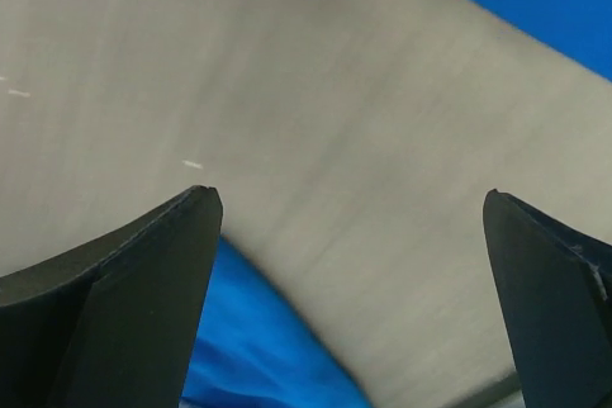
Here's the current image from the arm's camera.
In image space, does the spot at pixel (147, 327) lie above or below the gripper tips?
below
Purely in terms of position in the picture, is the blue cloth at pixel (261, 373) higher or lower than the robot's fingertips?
lower
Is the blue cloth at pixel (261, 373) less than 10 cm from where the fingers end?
no
